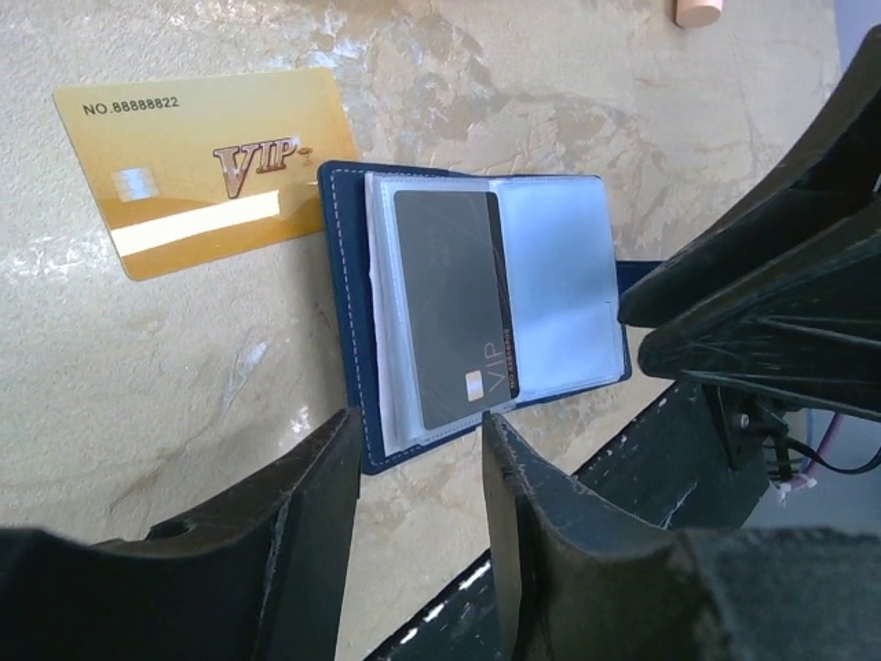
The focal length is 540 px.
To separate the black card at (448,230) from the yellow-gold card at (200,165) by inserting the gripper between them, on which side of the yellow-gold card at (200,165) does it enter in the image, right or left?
right
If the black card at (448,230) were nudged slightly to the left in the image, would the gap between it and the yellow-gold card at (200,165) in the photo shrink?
yes
